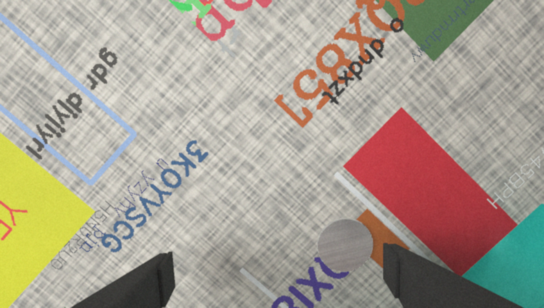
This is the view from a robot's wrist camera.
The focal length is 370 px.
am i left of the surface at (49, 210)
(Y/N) N
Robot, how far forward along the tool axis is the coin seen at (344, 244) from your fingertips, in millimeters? 22 millimeters in the pointing direction.
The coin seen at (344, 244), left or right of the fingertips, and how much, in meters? My estimate is 0.031 meters to the right.
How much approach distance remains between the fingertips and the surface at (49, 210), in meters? I'd say 0.022 meters.
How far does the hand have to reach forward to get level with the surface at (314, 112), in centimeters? About 2.4 centimeters along the axis.
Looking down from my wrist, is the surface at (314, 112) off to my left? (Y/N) N
